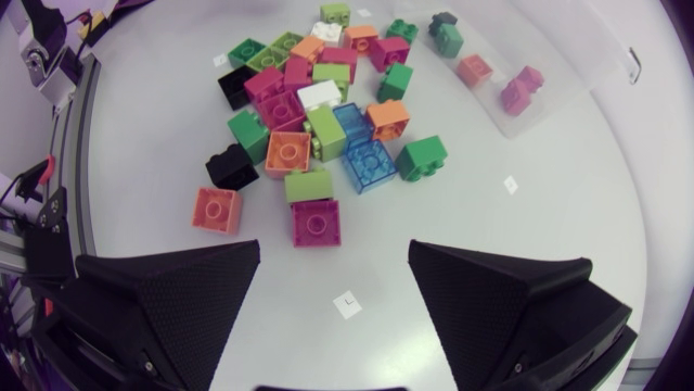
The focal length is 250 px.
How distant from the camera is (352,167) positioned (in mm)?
183

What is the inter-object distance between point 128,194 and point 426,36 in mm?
380

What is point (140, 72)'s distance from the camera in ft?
0.77

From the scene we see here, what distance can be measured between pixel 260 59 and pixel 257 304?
0.730 feet

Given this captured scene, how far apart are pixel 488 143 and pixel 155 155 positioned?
0.34 meters

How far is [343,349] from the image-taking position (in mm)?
156

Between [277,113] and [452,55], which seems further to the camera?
[452,55]

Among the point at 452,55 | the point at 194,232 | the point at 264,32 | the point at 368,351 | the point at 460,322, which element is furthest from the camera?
the point at 264,32

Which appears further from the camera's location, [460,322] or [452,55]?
[452,55]

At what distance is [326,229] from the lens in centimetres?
17.0

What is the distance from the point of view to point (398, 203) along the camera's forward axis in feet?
0.64

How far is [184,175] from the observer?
0.19 metres

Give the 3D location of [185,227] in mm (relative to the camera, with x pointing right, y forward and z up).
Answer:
(-127, 178, -37)

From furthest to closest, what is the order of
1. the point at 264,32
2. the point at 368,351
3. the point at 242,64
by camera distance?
1. the point at 264,32
2. the point at 242,64
3. the point at 368,351

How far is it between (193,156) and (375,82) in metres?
0.19

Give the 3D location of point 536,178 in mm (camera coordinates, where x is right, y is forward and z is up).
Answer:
(225, 212, 5)

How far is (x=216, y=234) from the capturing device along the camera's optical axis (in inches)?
7.03

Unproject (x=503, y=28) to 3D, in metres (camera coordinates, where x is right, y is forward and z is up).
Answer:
(0.151, 0.152, 0.139)

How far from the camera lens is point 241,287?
3.31 inches

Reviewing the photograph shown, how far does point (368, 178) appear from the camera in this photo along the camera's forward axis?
178mm

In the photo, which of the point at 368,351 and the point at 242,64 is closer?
the point at 368,351

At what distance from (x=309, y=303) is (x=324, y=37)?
250 mm

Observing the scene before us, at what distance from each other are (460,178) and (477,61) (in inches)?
5.03
